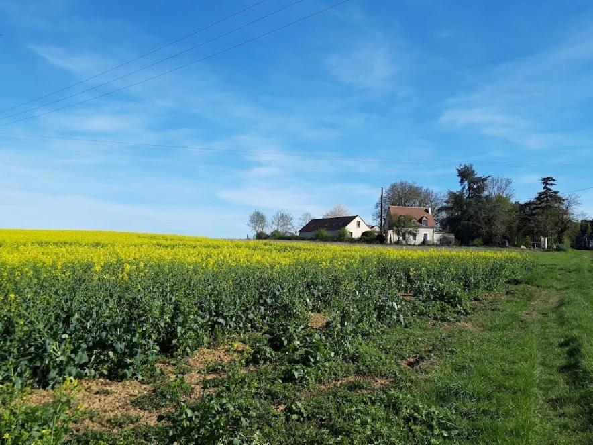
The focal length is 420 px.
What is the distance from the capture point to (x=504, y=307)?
1340 cm

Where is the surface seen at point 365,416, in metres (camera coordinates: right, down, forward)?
(0.83, 2.33, 5.07)

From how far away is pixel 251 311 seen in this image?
845 cm

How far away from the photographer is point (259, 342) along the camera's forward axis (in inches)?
309

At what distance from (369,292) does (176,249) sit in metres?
11.5

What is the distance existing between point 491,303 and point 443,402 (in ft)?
31.8

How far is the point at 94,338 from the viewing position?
5871mm

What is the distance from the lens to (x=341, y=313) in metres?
9.45

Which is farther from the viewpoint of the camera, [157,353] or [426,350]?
[426,350]

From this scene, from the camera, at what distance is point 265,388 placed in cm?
588

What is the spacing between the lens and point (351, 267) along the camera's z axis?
12898 millimetres

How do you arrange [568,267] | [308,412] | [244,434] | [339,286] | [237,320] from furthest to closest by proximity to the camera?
1. [568,267]
2. [339,286]
3. [237,320]
4. [308,412]
5. [244,434]

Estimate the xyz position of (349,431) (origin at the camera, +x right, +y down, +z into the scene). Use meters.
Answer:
(0.60, 2.34, 4.75)

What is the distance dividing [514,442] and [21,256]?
1278 centimetres

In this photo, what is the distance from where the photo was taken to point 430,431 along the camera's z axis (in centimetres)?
488

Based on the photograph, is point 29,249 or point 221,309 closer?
point 221,309

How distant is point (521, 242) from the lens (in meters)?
60.9

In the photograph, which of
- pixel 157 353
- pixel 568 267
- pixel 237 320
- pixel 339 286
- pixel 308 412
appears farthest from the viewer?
pixel 568 267

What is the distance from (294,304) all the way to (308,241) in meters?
37.4

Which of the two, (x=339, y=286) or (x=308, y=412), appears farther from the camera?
(x=339, y=286)

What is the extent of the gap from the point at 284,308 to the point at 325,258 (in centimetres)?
694

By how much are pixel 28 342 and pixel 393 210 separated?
231 ft

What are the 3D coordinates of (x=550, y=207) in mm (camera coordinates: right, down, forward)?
(36169, -2102, 60156)
